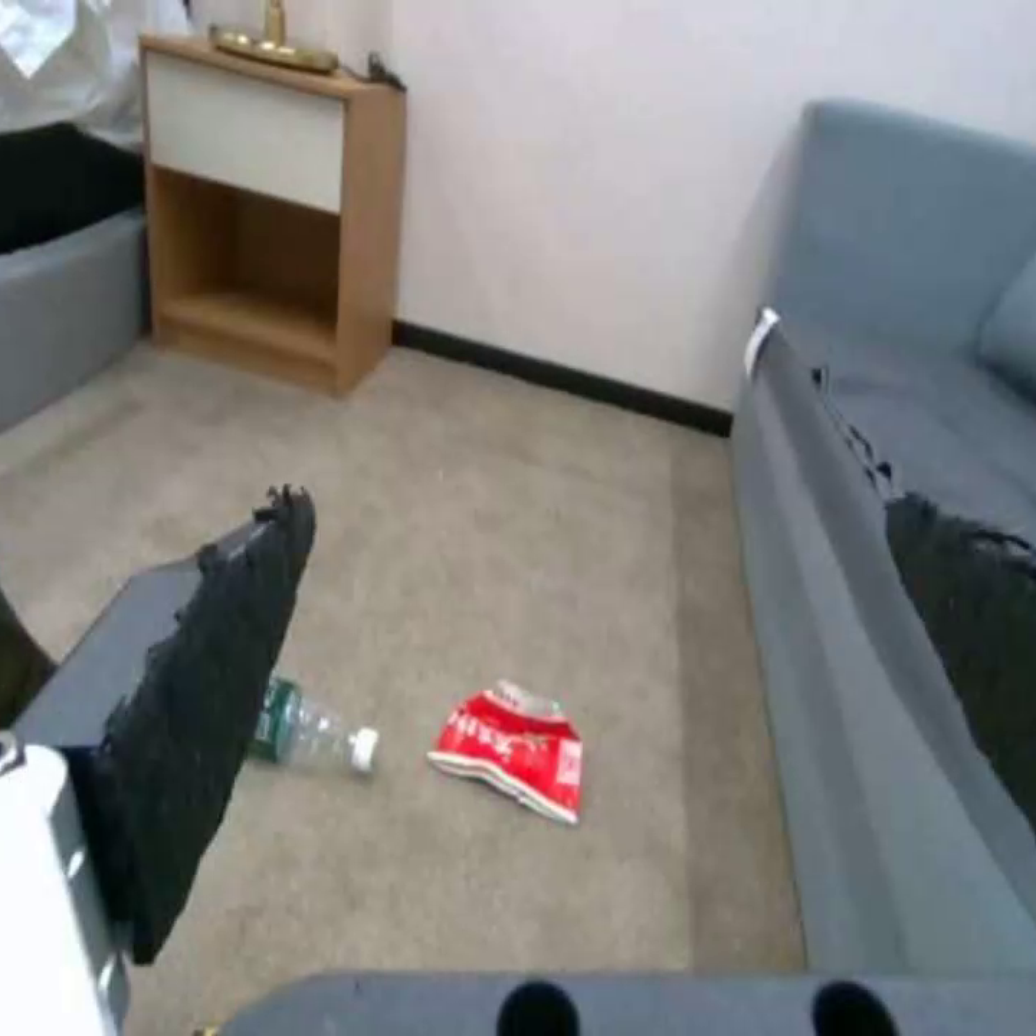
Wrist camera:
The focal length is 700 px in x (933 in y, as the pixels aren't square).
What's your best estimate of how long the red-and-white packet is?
6.1 inches.
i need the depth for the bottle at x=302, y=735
28.9 inches.
